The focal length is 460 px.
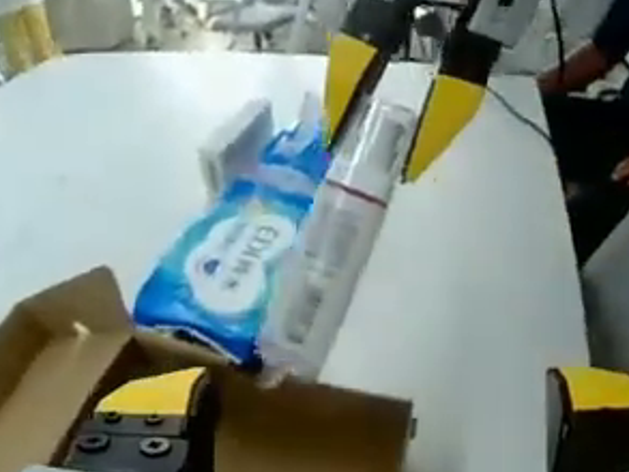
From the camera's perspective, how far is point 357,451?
9.70 inches

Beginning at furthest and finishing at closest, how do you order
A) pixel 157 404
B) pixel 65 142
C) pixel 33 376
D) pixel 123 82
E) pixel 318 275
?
pixel 123 82 → pixel 65 142 → pixel 33 376 → pixel 318 275 → pixel 157 404

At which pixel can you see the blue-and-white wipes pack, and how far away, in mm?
(226, 264), 350 mm

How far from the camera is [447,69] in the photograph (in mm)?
170

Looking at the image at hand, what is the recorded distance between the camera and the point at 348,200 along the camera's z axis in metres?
0.184

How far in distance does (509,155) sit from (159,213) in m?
0.410

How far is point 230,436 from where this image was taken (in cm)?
27.2

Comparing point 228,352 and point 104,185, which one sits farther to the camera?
point 104,185

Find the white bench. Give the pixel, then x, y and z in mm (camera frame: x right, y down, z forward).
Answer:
(1, 200), at (-425, -29, 502)

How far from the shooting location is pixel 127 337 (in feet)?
0.755

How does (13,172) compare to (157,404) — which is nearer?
(157,404)

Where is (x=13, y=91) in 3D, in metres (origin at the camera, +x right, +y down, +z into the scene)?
(-0.711, -0.297, 0.843)

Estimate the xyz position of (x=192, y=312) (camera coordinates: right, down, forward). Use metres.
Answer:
(-0.088, 0.055, 0.313)

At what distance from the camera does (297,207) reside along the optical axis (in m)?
0.399

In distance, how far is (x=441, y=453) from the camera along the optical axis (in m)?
0.253

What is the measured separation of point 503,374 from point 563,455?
0.771 ft

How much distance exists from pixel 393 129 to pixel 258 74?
63.9cm

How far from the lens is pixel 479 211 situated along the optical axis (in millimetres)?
432

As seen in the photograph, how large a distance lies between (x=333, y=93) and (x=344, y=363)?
0.661 ft
